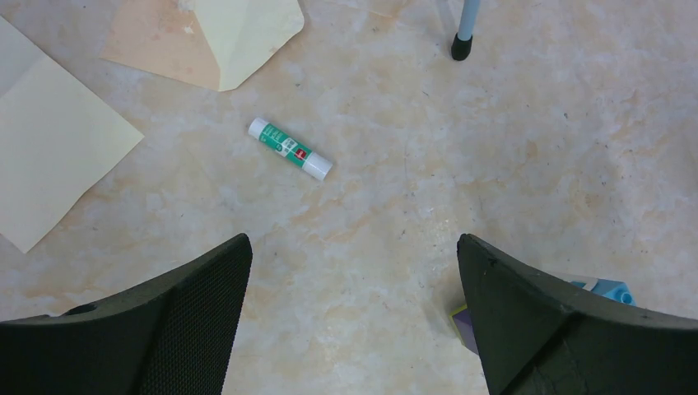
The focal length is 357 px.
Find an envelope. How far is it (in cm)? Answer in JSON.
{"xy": [153, 40], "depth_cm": 33.5}
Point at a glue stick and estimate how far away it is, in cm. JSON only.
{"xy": [289, 148], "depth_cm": 32.1}
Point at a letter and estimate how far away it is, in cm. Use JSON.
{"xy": [49, 156], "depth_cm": 31.3}
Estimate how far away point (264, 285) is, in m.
0.324
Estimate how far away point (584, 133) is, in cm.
38.1
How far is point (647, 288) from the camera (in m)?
0.369
